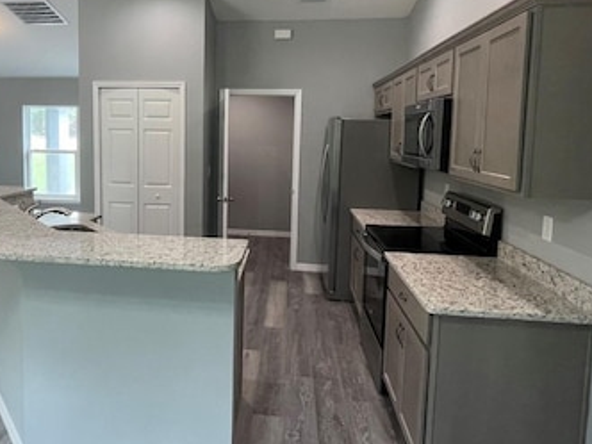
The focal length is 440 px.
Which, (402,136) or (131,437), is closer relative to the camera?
(131,437)

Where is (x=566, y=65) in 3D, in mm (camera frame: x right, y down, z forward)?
(1029, -630, 1859)

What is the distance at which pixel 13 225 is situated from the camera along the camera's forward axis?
6.73ft

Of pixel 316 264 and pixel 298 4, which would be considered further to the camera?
pixel 316 264

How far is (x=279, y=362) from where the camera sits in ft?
10.6

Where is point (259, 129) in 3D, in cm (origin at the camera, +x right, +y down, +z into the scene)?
(-60, -142, 655)

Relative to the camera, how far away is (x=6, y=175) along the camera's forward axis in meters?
6.81

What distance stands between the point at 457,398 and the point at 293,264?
338cm

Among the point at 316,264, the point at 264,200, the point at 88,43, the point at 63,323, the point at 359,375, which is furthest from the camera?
the point at 264,200

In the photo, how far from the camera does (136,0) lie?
4.01 m

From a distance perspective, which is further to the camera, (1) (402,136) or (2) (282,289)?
(2) (282,289)

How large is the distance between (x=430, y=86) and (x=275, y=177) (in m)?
3.88

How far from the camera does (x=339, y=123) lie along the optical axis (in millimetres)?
4102

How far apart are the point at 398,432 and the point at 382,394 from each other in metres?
0.34

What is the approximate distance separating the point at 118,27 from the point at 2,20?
1.82 meters

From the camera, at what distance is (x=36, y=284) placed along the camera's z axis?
73.7 inches

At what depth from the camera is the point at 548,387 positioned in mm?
2054

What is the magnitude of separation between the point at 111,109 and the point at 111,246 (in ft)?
9.95

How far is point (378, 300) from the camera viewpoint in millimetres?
2955

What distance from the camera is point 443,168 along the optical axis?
9.30 ft

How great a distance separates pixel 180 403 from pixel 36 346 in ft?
2.31

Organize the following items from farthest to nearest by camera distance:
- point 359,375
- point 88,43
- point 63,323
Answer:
point 88,43, point 359,375, point 63,323

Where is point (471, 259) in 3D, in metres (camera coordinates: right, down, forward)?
(0.94, 0.18, 2.70)
